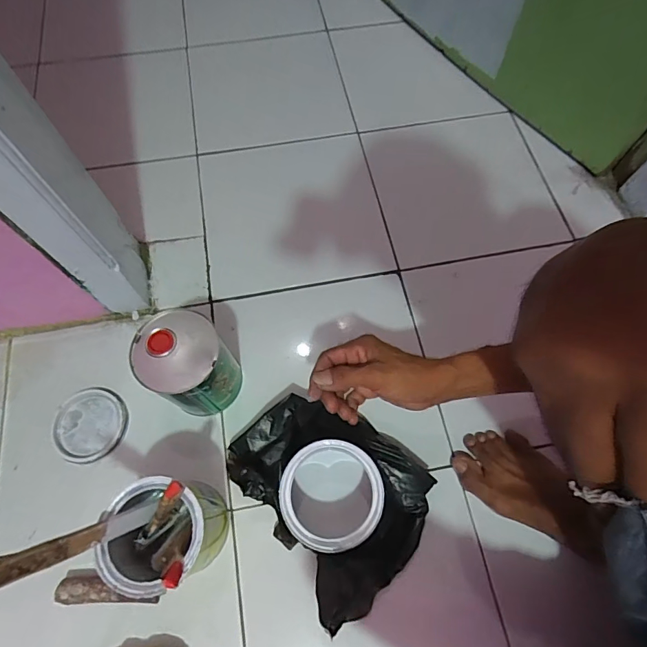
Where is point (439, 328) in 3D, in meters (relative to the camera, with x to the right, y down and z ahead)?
(0.174, 0.008, 0.626)

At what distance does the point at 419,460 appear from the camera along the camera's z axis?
55.5 centimetres

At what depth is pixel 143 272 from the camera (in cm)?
63.2

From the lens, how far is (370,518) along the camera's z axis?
16.42 inches

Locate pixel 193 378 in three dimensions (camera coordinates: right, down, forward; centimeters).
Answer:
(-14.3, 6.0, 45.6)

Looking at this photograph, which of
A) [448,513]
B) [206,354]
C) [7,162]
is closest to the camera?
[7,162]

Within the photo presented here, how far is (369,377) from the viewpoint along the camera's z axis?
1.315 ft

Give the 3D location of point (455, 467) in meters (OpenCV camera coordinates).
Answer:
(0.171, 0.187, 0.541)

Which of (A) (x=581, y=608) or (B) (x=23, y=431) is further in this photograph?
(B) (x=23, y=431)

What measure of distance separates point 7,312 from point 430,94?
885 millimetres

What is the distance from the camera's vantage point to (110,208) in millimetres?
572

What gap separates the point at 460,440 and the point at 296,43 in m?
0.858

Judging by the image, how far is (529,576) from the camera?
1.647 ft

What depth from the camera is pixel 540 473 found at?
517 mm

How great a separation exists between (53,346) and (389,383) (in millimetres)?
498

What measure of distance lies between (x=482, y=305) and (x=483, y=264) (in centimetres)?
7.3

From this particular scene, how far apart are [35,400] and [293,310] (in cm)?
37.5

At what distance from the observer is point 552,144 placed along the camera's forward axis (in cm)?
73.5

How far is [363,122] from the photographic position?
96.8cm

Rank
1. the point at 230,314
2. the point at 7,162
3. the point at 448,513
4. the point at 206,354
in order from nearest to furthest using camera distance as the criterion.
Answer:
the point at 7,162 → the point at 206,354 → the point at 448,513 → the point at 230,314

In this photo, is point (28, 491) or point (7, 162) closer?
point (7, 162)

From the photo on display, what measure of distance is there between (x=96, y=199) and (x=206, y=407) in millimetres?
303

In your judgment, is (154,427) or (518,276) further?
(518,276)
